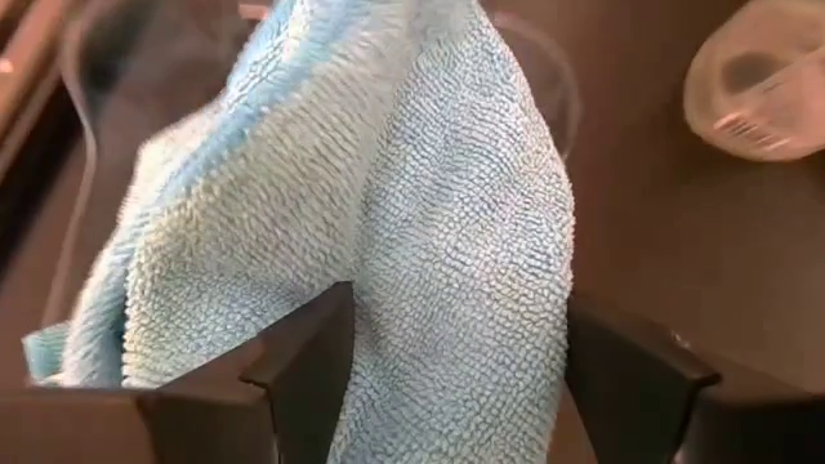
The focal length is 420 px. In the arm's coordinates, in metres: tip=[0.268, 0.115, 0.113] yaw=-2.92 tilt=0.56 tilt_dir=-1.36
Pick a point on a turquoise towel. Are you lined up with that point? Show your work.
Turquoise towel: at (426, 221)
Where the gripper would land: (454, 309)
Offset right in the image: about -0.007 m
Offset up in the image: about 0.022 m
Image right, in the arm's axes = (cos(yaw), sin(yaw)) = (cos(-2.92), sin(-2.92)) = (-0.976, -0.220)
Image up, in the arm's axes = (-sin(yaw), cos(yaw)) = (0.220, -0.976)
Move = offset right * image right + offset up * image up = -0.007 * (-0.976, -0.220) + 0.022 * (0.220, -0.976) = (0.012, -0.020) m
Target = tip + move = (0.268, 0.115) + (0.012, -0.020) = (0.280, 0.095) m
Distance to move = sqrt(0.012^2 + (-0.020)^2) = 0.023 m
Lined up (within 0.02 m)? 0.023 >= 0.02, so no
